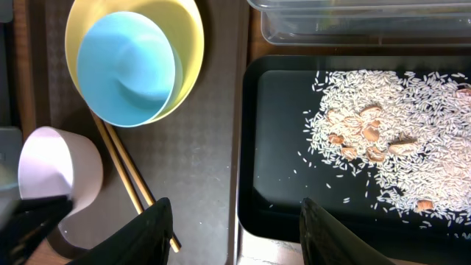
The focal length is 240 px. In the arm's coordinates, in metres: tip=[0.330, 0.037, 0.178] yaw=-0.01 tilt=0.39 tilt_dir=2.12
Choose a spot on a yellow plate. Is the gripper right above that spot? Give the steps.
Yellow plate: at (174, 14)
Going straight down, the gripper lands at: (268, 146)
Offset right in the image ≈ -0.113 m
Offset up in the image ≈ 0.154 m
Image right, in the arm's axes = (cos(yaw), sin(yaw)) = (cos(-0.01), sin(-0.01)) = (1.000, -0.010)
Image up, in the arm's axes = (-sin(yaw), cos(yaw)) = (0.010, 1.000)
Move = offset right × image right + offset up × image up = -0.113 × (1.000, -0.010) + 0.154 × (0.010, 1.000) = (-0.111, 0.155) m
New position = tip + move = (0.330, 0.037) + (-0.111, 0.155) = (0.219, 0.192) m
Length of the move = √((-0.111)² + 0.155²) = 0.191 m
Lined up (within 0.02 m)? 0.191 ≥ 0.02, so no
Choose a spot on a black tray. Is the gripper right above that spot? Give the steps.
Black tray: at (278, 95)
Going straight down, the gripper lands at: (268, 146)
Offset right in the image ≈ 0.009 m
Offset up in the image ≈ 0.059 m
Image right, in the arm's axes = (cos(yaw), sin(yaw)) = (cos(-0.01), sin(-0.01)) = (1.000, -0.010)
Image up, in the arm's axes = (-sin(yaw), cos(yaw)) = (0.010, 1.000)
Move = offset right × image right + offset up × image up = 0.009 × (1.000, -0.010) + 0.059 × (0.010, 1.000) = (0.010, 0.059) m
New position = tip + move = (0.330, 0.037) + (0.010, 0.059) = (0.340, 0.096) m
Length of the move = √(0.010² + 0.059²) = 0.060 m
Lined up (within 0.02 m)? 0.060 ≥ 0.02, so no
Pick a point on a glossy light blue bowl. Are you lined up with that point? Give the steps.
Glossy light blue bowl: at (125, 59)
Going straight down, the gripper lands at: (268, 146)
Offset right in the image ≈ -0.180 m
Offset up in the image ≈ 0.105 m
Image right, in the arm's axes = (cos(yaw), sin(yaw)) = (cos(-0.01), sin(-0.01)) = (1.000, -0.010)
Image up, in the arm's axes = (-sin(yaw), cos(yaw)) = (0.010, 1.000)
Move = offset right × image right + offset up × image up = -0.180 × (1.000, -0.010) + 0.105 × (0.010, 1.000) = (-0.179, 0.107) m
New position = tip + move = (0.330, 0.037) + (-0.179, 0.107) = (0.151, 0.144) m
Length of the move = √((-0.179)² + 0.107²) = 0.209 m
Lined up (within 0.02 m)? 0.209 ≥ 0.02, so no
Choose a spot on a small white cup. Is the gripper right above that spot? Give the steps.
Small white cup: at (61, 165)
Going straight down, the gripper lands at: (268, 146)
Offset right in the image ≈ -0.295 m
Offset up in the image ≈ -0.039 m
Image right, in the arm's axes = (cos(yaw), sin(yaw)) = (cos(-0.01), sin(-0.01)) = (1.000, -0.010)
Image up, in the arm's axes = (-sin(yaw), cos(yaw)) = (0.010, 1.000)
Move = offset right × image right + offset up × image up = -0.295 × (1.000, -0.010) + (-0.039) × (0.010, 1.000) = (-0.295, -0.036) m
New position = tip + move = (0.330, 0.037) + (-0.295, -0.036) = (0.035, 0.001) m
Length of the move = √((-0.295)² + (-0.036)²) = 0.297 m
Lined up (within 0.02 m)? 0.297 ≥ 0.02, so no
